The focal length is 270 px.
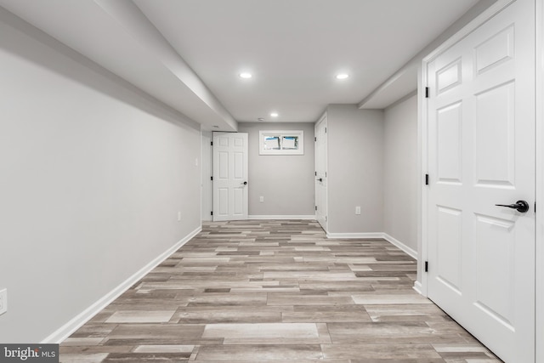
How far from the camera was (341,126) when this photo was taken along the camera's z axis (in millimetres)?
4504

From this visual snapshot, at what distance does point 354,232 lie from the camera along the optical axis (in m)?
4.55

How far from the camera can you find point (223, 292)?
249 cm

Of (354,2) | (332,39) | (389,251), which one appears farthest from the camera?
(389,251)

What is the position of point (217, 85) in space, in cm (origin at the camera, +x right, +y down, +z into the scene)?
(-72, -126, 352)

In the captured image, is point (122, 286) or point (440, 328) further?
point (122, 286)

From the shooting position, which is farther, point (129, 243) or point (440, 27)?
point (129, 243)

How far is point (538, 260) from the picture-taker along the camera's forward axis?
136 centimetres

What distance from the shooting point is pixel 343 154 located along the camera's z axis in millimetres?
4512

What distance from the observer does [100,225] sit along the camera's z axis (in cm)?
220

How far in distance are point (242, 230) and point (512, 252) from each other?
4.14m

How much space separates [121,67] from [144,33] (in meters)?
0.50

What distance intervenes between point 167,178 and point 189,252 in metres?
1.07

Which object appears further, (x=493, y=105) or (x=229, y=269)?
(x=229, y=269)

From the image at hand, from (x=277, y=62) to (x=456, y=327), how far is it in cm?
273

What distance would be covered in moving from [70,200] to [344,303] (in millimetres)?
2246

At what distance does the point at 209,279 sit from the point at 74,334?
3.89 ft

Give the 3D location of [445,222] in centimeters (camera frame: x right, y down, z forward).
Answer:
(136, 32, 210)

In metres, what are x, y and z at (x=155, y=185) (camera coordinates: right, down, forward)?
(-1.41, 0.05, 3.23)

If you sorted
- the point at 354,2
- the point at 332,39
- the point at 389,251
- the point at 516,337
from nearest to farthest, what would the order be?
the point at 516,337
the point at 354,2
the point at 332,39
the point at 389,251

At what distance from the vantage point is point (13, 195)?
1474mm

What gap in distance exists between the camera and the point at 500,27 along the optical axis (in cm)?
159

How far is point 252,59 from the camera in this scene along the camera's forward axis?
272 cm
